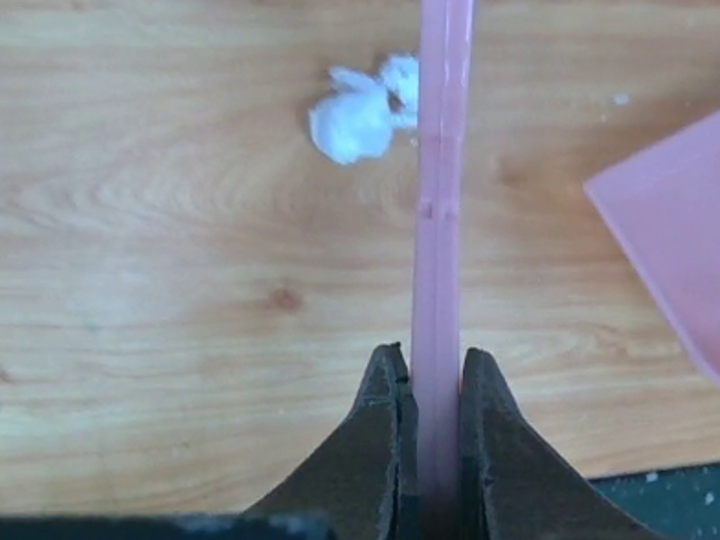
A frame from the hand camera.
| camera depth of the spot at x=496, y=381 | 5 inches |
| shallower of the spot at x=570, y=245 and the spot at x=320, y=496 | The spot at x=320, y=496 |
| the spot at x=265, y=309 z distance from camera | 15 inches |
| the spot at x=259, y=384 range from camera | 16 inches |
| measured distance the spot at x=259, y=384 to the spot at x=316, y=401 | 1 inch |
